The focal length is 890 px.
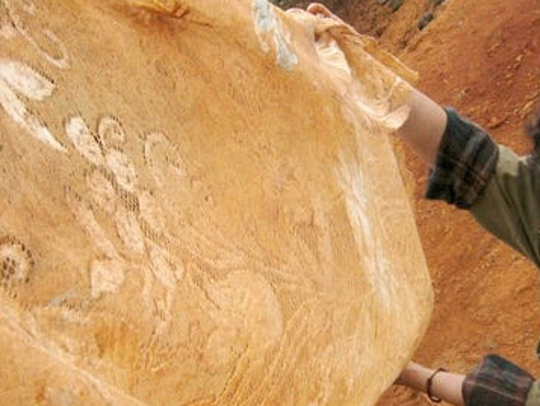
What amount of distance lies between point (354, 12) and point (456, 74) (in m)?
2.01

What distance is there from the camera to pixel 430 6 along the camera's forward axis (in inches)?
231

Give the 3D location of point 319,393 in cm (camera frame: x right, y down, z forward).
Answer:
(6, 23, 106)

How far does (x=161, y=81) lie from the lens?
1.07 m

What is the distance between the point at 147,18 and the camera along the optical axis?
109 centimetres

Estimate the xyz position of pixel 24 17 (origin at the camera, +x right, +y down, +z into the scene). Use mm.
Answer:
(-257, -194, 937)

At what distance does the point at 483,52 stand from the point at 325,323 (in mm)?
3804

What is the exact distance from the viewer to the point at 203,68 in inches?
44.5

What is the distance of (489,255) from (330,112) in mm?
2236

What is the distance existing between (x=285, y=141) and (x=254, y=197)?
120mm

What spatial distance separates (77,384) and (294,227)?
53 cm

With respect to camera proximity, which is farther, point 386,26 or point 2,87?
point 386,26

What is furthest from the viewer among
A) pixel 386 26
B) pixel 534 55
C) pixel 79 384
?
pixel 386 26

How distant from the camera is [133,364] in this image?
0.86m

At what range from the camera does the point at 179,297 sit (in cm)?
92

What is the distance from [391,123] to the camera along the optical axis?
1396mm

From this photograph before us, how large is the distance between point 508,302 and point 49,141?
241 centimetres

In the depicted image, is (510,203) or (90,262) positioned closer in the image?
(90,262)

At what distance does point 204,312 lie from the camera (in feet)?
3.10

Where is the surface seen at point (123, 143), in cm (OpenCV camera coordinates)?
(-16, -6, 97)

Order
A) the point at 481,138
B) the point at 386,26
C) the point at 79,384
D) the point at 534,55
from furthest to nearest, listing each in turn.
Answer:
the point at 386,26, the point at 534,55, the point at 481,138, the point at 79,384

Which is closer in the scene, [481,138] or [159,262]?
[159,262]

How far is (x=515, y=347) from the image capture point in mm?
2811
